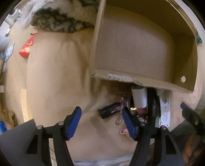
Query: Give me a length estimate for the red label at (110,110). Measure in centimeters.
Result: Approximately 4.5 centimeters.
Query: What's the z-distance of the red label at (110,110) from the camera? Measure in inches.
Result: Its depth is about 5.6 inches.
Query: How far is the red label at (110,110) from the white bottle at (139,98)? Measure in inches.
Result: About 2.3 inches, straight-line.
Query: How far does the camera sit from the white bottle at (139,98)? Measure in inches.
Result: Roughly 5.2 inches.
